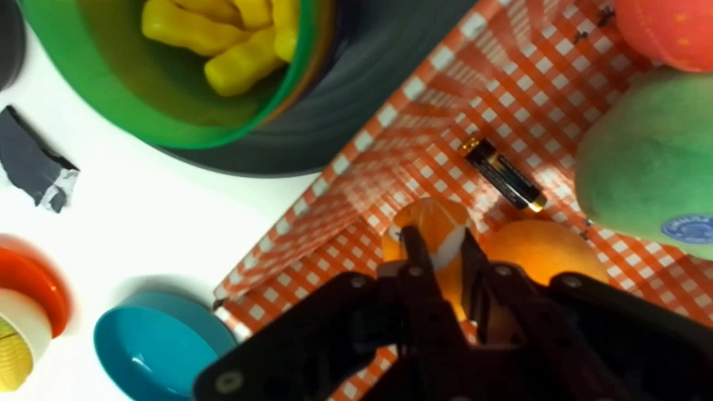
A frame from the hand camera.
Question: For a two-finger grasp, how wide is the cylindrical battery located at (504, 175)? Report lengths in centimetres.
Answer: 1.4 cm.

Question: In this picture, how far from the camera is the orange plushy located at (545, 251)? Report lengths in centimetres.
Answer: 17.6 cm.

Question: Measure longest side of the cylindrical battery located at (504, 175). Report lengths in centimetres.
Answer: 5.0 cm.

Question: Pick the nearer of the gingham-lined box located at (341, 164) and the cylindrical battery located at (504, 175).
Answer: The gingham-lined box.

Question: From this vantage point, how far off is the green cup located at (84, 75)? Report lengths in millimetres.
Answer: 118 mm.

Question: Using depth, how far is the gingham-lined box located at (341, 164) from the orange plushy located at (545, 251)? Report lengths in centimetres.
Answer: 10.8 cm.

